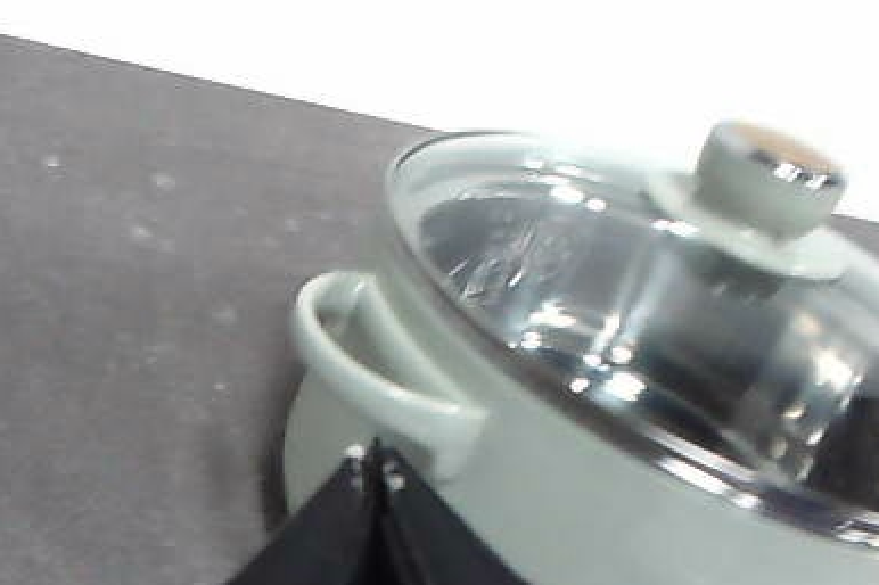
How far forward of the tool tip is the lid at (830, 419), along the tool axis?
26.1 centimetres or so.
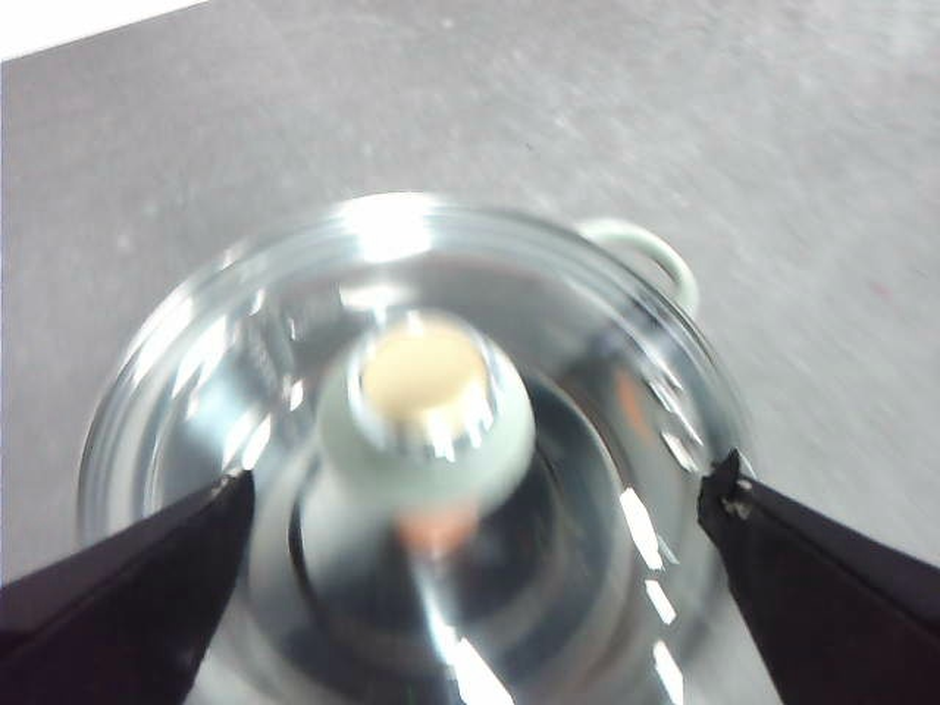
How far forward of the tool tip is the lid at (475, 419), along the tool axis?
7.7 centimetres or so.
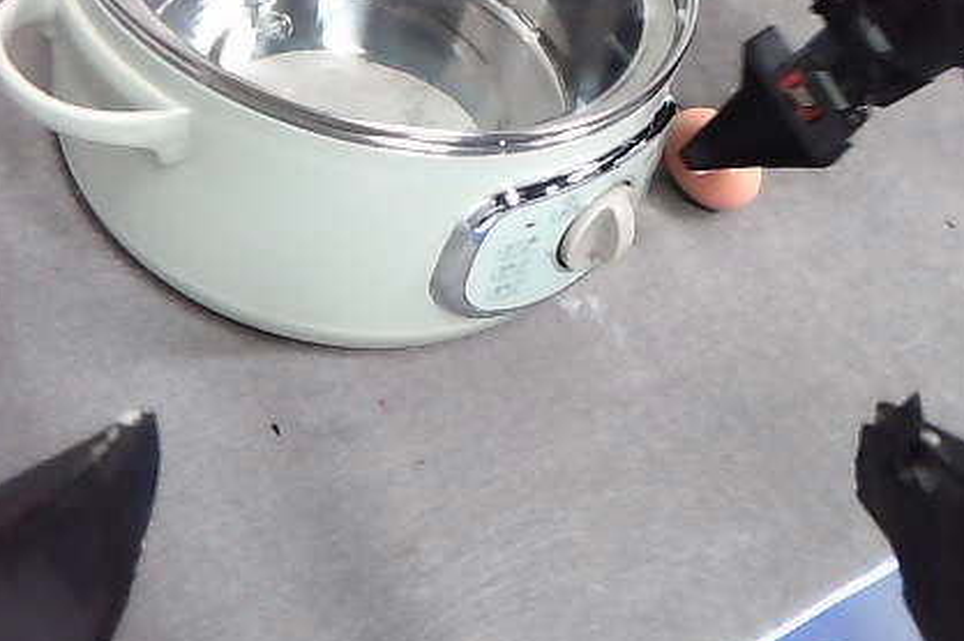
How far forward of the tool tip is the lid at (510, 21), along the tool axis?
39.6 centimetres or so.
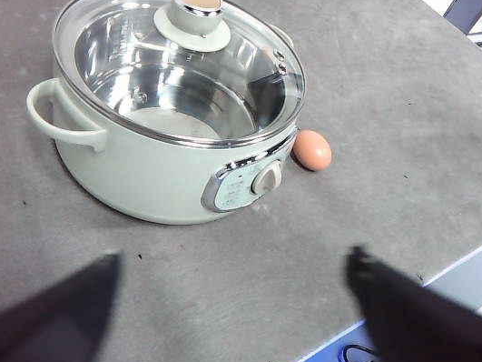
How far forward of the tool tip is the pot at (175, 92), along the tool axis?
40.2 centimetres or so.
